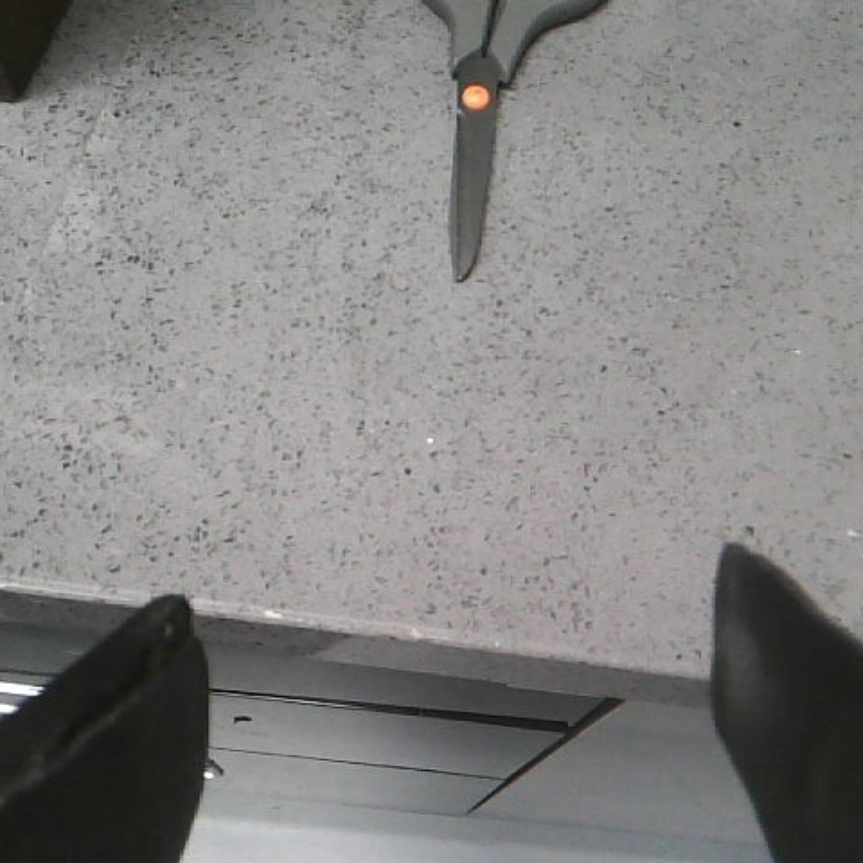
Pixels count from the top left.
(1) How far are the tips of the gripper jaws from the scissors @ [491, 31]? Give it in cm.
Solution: 29.8 cm.
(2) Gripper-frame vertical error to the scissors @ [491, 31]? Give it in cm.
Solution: Up by 8.8 cm.
